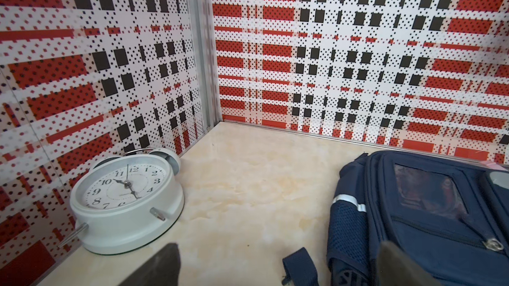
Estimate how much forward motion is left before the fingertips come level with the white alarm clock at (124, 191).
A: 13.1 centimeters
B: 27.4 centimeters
A

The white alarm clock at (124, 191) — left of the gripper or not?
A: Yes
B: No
A

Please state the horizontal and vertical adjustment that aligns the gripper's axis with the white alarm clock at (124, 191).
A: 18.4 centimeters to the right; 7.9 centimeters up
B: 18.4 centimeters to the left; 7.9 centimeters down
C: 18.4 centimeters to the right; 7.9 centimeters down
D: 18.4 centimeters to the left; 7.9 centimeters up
B

